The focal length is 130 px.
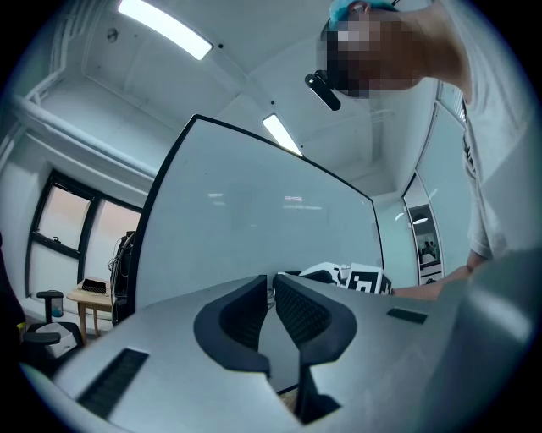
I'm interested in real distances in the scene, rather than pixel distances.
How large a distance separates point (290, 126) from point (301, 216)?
2262 millimetres

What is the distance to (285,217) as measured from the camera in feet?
1.292

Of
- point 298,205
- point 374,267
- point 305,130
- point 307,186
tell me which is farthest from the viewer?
point 305,130

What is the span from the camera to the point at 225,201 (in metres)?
0.316

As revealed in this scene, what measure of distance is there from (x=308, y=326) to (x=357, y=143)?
3165mm

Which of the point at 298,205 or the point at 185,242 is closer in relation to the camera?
the point at 185,242

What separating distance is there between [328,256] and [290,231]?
189 mm

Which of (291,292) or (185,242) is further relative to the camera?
(185,242)

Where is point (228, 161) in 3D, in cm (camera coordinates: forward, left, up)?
(35.2, 12.7, 15.7)

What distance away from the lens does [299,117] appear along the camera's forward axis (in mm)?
1851

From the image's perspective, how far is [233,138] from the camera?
386 mm

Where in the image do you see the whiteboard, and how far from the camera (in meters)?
(255, 229), 0.334 meters

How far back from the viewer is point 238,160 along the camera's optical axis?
14.63 inches

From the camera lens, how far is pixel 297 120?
1.893 meters

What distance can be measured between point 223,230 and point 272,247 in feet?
0.445

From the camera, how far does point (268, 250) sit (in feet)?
1.094

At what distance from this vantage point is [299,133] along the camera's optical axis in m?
2.127

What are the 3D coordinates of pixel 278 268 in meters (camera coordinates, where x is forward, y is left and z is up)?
(0.331, -0.019, -0.146)
